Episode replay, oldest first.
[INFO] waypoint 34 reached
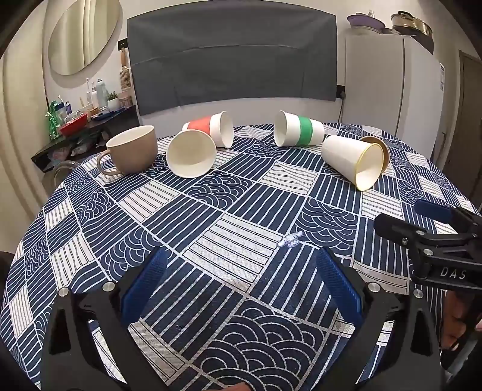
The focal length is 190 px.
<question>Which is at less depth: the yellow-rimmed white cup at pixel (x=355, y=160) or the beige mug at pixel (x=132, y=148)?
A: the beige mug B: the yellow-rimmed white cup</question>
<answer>B: the yellow-rimmed white cup</answer>
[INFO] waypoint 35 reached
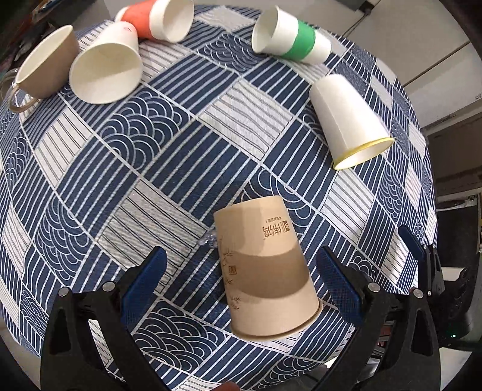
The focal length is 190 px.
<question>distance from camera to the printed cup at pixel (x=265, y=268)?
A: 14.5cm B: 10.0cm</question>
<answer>B: 10.0cm</answer>
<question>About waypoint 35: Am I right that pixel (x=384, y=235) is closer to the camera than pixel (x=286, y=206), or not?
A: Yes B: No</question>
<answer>B: No</answer>
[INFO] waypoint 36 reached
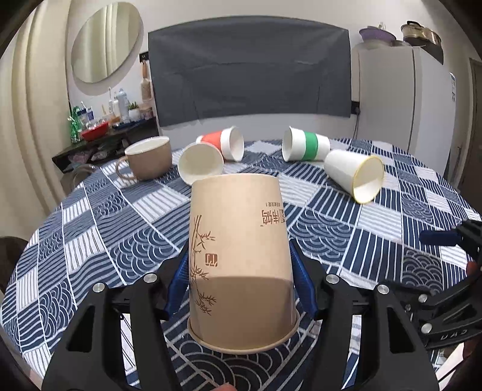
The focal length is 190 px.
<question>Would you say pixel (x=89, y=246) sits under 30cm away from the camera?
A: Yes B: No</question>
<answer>A: Yes</answer>
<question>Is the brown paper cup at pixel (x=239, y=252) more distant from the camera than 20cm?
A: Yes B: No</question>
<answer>B: No</answer>
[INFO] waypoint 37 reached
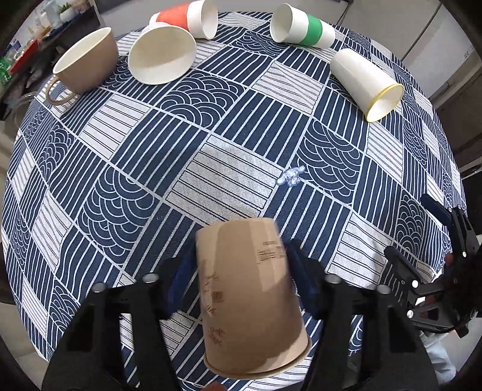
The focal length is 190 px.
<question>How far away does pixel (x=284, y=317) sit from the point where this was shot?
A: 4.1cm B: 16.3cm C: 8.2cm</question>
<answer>C: 8.2cm</answer>
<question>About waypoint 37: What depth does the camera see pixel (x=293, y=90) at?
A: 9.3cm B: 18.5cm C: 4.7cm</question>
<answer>B: 18.5cm</answer>
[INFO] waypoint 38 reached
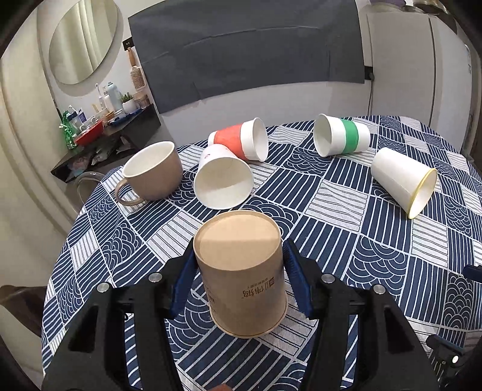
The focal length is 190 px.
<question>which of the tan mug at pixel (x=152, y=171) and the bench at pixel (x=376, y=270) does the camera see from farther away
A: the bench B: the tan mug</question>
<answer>B: the tan mug</answer>
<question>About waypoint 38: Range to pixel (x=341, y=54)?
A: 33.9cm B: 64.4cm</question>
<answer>B: 64.4cm</answer>
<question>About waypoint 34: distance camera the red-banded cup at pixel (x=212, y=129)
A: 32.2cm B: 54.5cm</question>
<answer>A: 32.2cm</answer>
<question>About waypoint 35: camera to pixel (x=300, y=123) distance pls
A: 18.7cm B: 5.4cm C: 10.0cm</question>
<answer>A: 18.7cm</answer>
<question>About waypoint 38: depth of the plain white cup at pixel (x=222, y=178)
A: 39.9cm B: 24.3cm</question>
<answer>B: 24.3cm</answer>
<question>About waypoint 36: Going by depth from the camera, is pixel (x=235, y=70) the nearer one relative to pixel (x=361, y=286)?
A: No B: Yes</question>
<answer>A: No</answer>
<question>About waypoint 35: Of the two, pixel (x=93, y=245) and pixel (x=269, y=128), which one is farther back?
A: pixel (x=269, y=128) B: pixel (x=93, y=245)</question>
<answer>A: pixel (x=269, y=128)</answer>
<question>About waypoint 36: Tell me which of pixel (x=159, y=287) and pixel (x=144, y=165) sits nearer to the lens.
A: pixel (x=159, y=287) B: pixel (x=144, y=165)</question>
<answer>A: pixel (x=159, y=287)</answer>
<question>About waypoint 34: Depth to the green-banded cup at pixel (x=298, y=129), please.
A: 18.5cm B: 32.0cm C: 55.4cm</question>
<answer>B: 32.0cm</answer>
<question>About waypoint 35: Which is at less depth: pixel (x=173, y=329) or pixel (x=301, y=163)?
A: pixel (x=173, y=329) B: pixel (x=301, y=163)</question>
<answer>A: pixel (x=173, y=329)</answer>
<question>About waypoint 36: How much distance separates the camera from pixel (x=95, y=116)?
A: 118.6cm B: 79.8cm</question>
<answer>B: 79.8cm</answer>
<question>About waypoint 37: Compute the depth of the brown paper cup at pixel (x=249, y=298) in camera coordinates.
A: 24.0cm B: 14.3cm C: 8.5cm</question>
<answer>C: 8.5cm</answer>
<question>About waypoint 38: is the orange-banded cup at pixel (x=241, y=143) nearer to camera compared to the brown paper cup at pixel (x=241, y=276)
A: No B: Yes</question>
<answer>A: No</answer>
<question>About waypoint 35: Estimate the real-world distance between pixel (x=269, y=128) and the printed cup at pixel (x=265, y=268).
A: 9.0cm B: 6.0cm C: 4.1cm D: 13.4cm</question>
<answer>D: 13.4cm</answer>
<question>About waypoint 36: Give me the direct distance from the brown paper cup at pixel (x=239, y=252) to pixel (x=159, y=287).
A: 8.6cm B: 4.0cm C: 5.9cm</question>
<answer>B: 4.0cm</answer>
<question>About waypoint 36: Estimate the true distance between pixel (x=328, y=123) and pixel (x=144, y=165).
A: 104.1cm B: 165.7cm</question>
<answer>A: 104.1cm</answer>
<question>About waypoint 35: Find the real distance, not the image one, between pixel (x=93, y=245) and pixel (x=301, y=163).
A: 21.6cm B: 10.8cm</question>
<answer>A: 21.6cm</answer>
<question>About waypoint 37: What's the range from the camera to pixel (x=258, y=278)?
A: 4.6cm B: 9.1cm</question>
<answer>B: 9.1cm</answer>
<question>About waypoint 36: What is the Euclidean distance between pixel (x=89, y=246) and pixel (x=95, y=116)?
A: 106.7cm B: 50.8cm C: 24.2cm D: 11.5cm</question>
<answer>A: 106.7cm</answer>
